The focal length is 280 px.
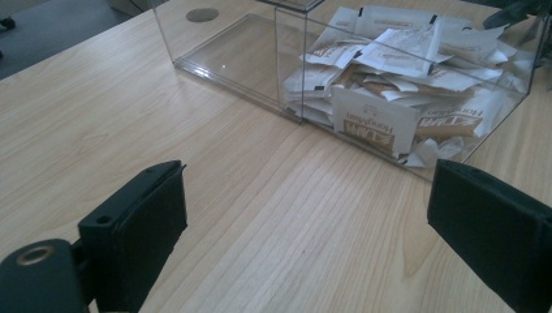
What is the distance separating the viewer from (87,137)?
271mm

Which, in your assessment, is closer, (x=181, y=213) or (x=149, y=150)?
(x=181, y=213)

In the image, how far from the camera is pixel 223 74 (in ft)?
1.01

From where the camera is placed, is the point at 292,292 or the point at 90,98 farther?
the point at 90,98

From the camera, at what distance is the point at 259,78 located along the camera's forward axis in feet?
1.00

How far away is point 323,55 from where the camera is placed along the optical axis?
0.825 ft

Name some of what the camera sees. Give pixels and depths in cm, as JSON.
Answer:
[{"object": "sachets", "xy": [397, 78], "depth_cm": 21.6}]

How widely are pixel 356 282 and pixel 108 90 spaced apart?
316 mm

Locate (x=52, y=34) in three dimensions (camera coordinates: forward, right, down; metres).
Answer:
(1.581, -1.256, -0.686)

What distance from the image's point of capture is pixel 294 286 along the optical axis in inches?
7.18

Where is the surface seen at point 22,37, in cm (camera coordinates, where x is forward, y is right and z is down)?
(156.8, -141.0, -66.4)

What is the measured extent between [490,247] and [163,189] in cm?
8.8

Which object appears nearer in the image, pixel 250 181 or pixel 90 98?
pixel 250 181

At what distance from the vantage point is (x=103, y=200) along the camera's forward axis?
8.92 inches

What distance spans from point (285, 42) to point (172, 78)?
16.7cm

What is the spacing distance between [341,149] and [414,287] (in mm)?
120

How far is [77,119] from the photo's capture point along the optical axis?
0.29 m

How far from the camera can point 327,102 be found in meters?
0.24
